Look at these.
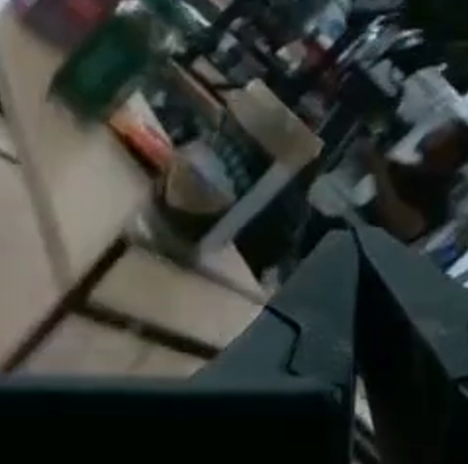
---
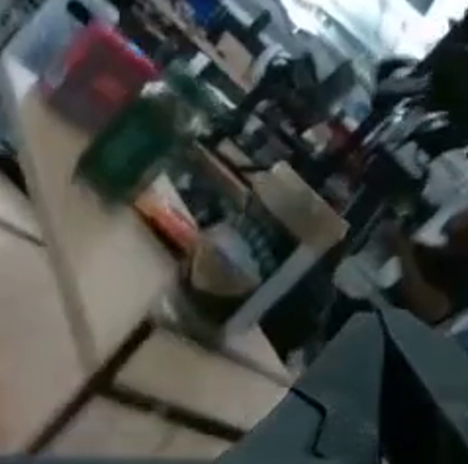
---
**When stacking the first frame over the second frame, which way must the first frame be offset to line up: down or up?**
down

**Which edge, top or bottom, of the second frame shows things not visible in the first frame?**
top

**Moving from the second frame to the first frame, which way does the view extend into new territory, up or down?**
down

